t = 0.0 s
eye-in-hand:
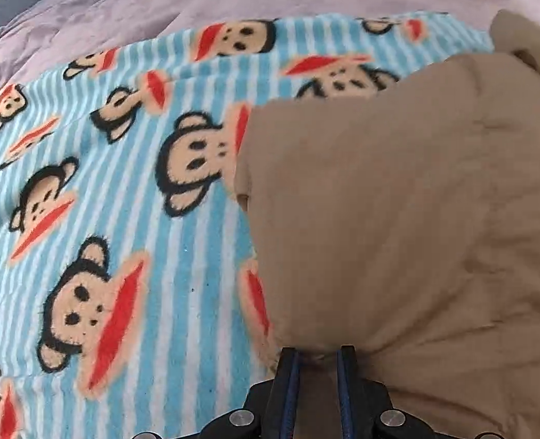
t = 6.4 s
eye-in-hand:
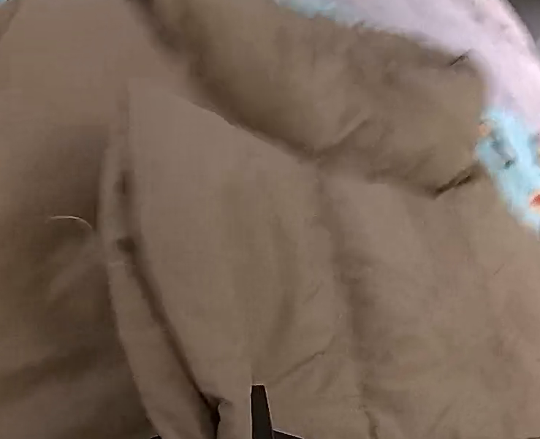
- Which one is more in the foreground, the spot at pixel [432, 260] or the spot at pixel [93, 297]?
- The spot at pixel [93, 297]
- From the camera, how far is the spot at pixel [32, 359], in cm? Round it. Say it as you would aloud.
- Eleven centimetres
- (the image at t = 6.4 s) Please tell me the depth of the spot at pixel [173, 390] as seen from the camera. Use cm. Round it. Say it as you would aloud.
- Ten centimetres
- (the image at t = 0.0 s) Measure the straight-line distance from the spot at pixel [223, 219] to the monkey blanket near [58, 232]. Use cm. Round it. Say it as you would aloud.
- Twelve centimetres
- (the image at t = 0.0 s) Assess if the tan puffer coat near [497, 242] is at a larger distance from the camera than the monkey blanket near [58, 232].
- No
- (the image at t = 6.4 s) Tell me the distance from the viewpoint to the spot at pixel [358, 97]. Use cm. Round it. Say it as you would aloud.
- Twenty-three centimetres
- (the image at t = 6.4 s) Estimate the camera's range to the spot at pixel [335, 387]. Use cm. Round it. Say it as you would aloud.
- Fifteen centimetres
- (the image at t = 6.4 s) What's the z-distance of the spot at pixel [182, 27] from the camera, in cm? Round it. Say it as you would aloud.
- Nineteen centimetres
